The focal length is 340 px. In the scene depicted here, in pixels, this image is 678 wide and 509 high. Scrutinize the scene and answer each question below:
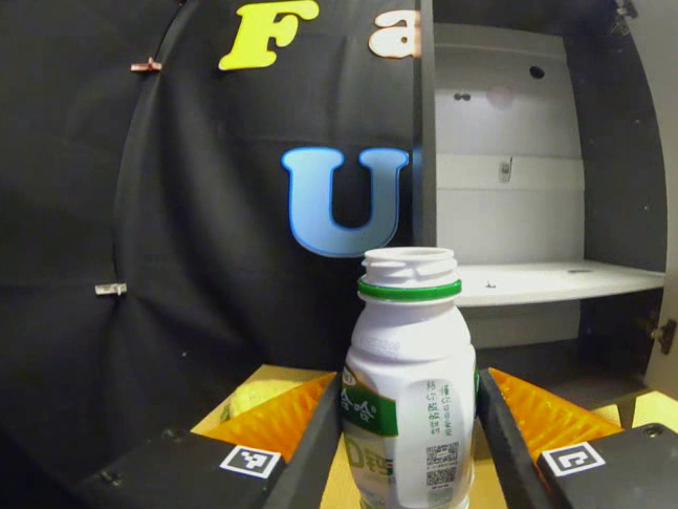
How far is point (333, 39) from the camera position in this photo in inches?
31.65

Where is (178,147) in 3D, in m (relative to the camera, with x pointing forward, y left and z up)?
(0.839, 0.474, 0.321)

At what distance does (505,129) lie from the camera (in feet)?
1.92

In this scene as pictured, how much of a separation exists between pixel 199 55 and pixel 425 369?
1.13 m

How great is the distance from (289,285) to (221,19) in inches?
38.88

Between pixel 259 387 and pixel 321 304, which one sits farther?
pixel 321 304

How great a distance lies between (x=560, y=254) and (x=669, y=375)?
39.1 cm

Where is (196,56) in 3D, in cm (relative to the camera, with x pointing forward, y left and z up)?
(81.7, 49.5, 66.8)

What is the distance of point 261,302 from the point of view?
2.865ft

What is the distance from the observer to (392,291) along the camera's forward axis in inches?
4.23

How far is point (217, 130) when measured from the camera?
0.84m

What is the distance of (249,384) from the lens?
572mm

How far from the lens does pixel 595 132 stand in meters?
0.48

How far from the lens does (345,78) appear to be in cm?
80.7

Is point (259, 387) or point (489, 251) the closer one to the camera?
point (259, 387)

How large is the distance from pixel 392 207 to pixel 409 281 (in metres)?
0.72

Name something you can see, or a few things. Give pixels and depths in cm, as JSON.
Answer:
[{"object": "bottle", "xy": [410, 390], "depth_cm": 10.2}, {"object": "cabinet", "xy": [517, 148], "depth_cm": 58.6}]

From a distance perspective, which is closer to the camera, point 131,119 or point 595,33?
point 595,33
